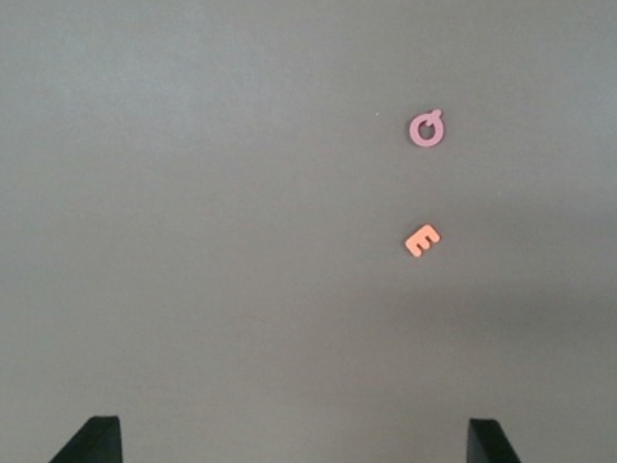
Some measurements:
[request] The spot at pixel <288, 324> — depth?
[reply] 25 in
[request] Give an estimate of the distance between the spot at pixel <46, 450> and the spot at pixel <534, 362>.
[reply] 22 in
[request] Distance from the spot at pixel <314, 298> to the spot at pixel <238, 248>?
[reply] 4 in
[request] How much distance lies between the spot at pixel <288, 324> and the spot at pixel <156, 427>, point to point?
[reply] 8 in
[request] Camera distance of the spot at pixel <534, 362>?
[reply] 24 in
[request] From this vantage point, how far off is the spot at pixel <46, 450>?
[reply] 27 in
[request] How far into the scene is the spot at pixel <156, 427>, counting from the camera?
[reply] 26 in
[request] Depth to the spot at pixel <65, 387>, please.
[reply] 26 in
